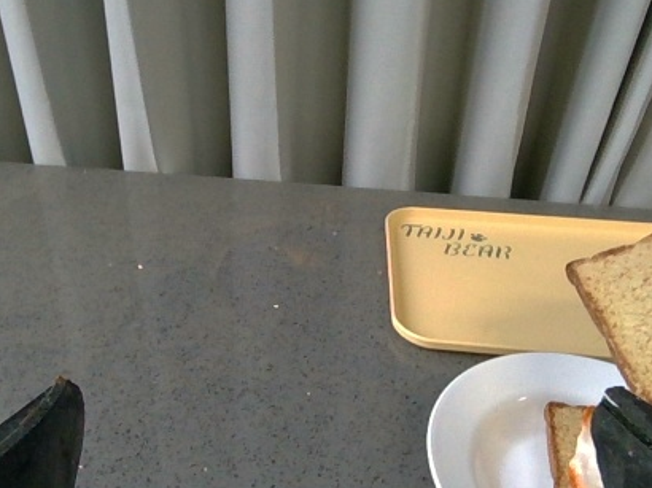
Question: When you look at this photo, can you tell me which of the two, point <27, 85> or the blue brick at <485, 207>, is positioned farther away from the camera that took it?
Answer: Not in frame.

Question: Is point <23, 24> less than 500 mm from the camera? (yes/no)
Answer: No.

